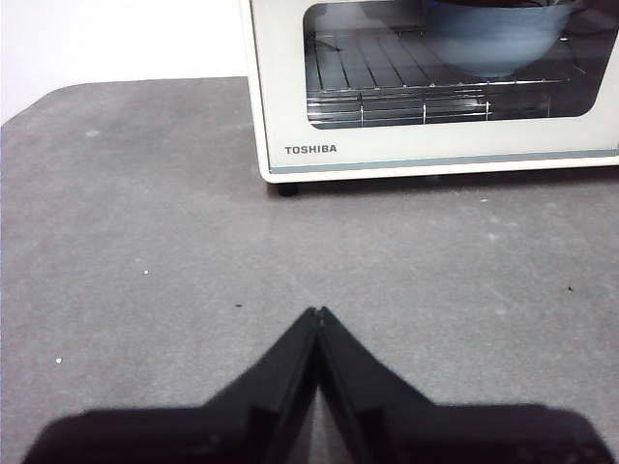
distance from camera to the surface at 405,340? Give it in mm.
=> Maybe 259 millimetres.
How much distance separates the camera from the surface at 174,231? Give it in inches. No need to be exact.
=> Somewhere near 14 inches.
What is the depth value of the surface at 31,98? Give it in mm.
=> It's about 708 millimetres away.
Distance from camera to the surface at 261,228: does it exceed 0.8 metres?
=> no
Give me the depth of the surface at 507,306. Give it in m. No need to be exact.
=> The camera is 0.28 metres from the surface at 507,306.
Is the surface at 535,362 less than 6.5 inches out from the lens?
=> no
